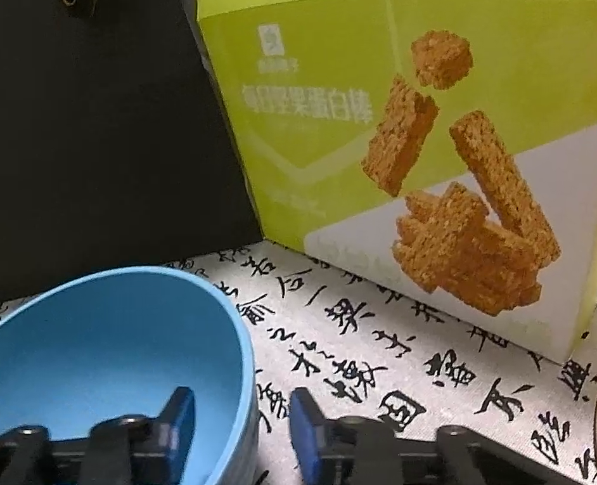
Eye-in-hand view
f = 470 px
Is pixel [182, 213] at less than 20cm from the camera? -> No.
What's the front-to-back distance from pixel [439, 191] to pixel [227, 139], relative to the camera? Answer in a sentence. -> Along the optical axis, pixel [227, 139] lies beyond pixel [439, 191] by 9.4cm.
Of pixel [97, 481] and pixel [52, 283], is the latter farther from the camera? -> Yes.
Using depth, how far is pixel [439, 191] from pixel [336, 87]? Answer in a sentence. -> Pixel [336, 87] lies at a distance from pixel [439, 191] of about 6.6cm.
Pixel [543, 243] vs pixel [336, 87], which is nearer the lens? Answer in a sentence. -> The nearer to the camera, of pixel [543, 243] and pixel [336, 87], is pixel [543, 243].
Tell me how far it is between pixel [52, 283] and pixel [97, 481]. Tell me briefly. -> Straight-line distance, pixel [52, 283] to pixel [97, 481]: 33.0cm.
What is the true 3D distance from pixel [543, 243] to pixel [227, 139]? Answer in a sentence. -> The real-world distance between pixel [543, 243] and pixel [227, 139] is approximately 19.8cm.
